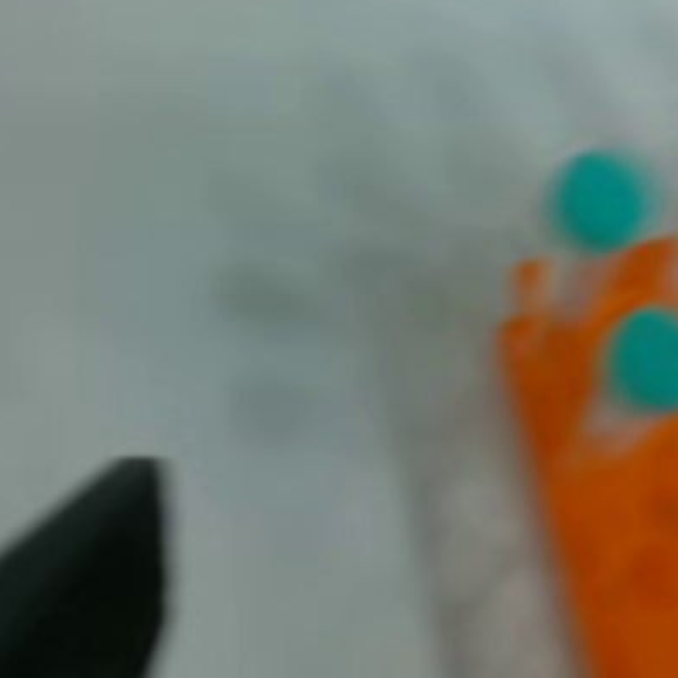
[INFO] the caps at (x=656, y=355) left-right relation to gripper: right
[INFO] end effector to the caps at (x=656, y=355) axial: 0.074m
